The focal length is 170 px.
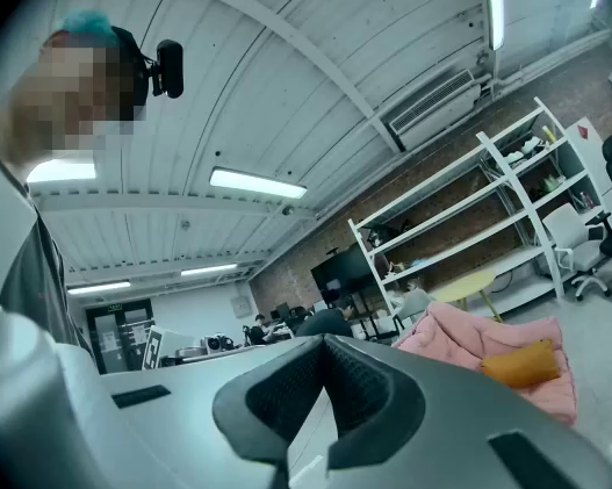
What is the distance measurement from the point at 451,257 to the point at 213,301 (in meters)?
5.841

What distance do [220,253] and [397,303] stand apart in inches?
149.55

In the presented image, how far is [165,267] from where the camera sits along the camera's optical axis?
3.139 metres

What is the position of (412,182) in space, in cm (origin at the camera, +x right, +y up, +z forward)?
(162.2, 97.6, 233.5)

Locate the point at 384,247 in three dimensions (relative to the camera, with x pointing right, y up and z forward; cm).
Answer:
(100.6, -3.9, 209.2)

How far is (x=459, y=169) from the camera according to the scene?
1.591 metres

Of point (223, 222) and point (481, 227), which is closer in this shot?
point (481, 227)

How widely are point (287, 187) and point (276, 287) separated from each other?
336.6 cm

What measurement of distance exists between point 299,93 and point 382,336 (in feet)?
11.103

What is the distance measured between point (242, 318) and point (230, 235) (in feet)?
10.138

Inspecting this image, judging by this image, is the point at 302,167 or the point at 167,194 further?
the point at 302,167

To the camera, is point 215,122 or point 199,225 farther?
point 199,225

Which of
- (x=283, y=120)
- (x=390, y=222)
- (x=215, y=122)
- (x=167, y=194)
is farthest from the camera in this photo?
(x=390, y=222)

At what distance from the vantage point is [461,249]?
4.841ft

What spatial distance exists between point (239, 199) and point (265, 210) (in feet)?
1.430

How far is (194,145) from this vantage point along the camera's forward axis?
1.481 meters

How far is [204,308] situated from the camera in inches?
181.71

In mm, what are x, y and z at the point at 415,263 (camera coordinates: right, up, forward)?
(1350, -224, 1913)

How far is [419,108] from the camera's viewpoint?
157.3 cm

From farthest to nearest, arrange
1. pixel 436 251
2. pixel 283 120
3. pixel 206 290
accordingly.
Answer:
pixel 206 290
pixel 436 251
pixel 283 120

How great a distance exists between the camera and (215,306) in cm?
483.4

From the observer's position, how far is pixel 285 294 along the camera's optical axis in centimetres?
457.5

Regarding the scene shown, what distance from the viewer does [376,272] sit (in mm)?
2199
